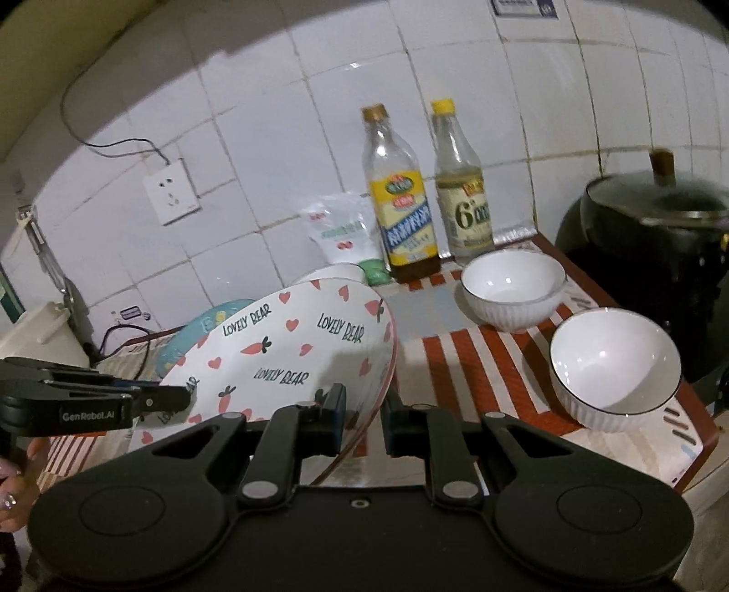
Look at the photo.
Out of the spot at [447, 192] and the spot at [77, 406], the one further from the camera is the spot at [447, 192].
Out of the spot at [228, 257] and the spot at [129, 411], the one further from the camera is the spot at [228, 257].
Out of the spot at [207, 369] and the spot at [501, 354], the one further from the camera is the spot at [501, 354].
